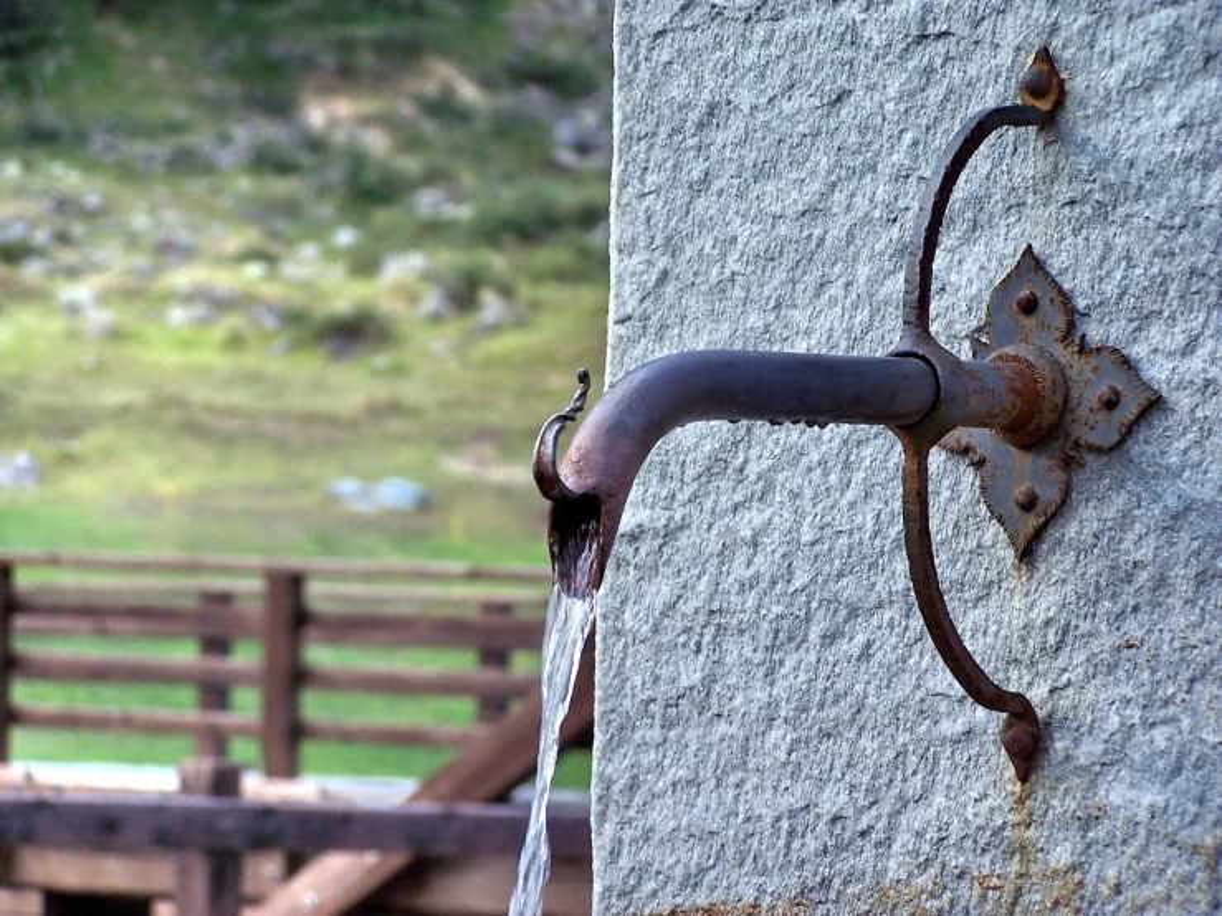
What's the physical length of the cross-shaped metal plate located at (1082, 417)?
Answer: 0.2 meters
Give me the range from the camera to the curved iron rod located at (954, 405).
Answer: 1.3 meters
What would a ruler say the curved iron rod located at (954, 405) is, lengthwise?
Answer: 0.4 meters
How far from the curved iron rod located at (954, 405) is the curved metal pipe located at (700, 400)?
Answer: 0.2 meters
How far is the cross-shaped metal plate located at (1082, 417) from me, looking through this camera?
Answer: 1.4 meters
